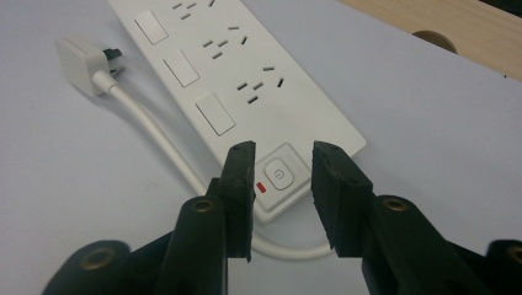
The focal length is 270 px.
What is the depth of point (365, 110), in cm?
20.7
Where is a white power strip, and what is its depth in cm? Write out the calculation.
Position in the image: (240, 92)
Opposite edges: (185, 114), (281, 46)
Span in the image = √((281 - 185)² + (114 - 46)²) = 118 px
True span ≈ 8.6 cm
Distance = focal length × true span / span in the image = 270 × 8.6 / 118 = 19.7 cm
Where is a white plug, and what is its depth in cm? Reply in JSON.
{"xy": [83, 60], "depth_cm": 17.9}
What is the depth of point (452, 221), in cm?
18.0
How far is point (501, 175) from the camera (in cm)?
19.0
